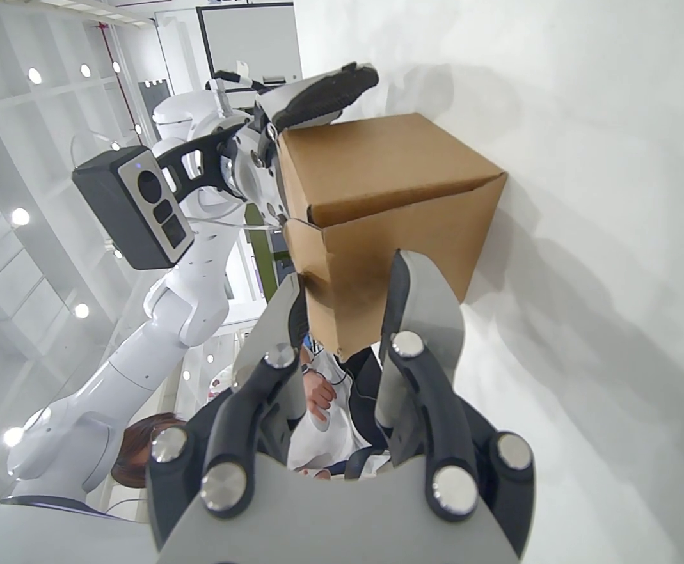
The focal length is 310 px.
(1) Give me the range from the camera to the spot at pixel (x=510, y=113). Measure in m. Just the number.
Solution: 0.106
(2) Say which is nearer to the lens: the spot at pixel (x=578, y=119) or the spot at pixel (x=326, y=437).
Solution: spot at pixel (x=578, y=119)
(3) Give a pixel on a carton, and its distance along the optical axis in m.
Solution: (x=386, y=169), 0.120 m
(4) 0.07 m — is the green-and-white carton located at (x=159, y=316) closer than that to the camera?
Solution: No green-and-white carton in this image.
